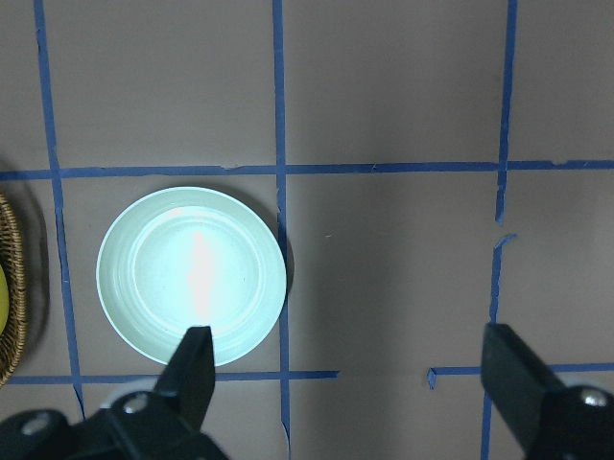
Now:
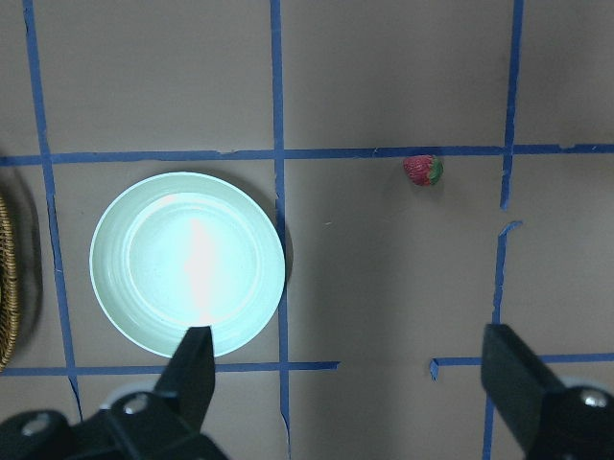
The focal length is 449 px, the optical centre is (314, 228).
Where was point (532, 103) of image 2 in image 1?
[526, 120]
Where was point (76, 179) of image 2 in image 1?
[84, 193]
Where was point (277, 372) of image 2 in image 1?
[278, 381]
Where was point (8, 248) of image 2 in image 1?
[17, 259]
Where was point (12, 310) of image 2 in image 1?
[20, 319]
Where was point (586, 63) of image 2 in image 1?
[577, 83]
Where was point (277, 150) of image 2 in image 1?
[279, 166]
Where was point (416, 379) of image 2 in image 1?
[414, 389]
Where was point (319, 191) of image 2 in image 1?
[320, 204]
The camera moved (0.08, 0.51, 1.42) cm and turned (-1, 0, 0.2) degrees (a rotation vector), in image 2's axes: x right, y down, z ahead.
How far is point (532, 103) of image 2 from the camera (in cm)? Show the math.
In image 1: (526, 120)
Lens distortion: small
With the camera's turn undone = (526, 120) rotated by (1, 0, -0.2) degrees = (527, 111)
Shift in y = 111 - 103 = 8 px, too small to triangulate
Depth by eye ≈ 45.6 cm
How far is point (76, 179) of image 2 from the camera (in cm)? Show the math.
In image 1: (84, 193)
Lens distortion: small
With the camera's turn undone = (84, 193) rotated by (1, 0, -0.2) degrees = (84, 186)
Shift in x = 84 - 76 = 8 px, too small to triangulate
Depth by eye ≈ 46.1 cm
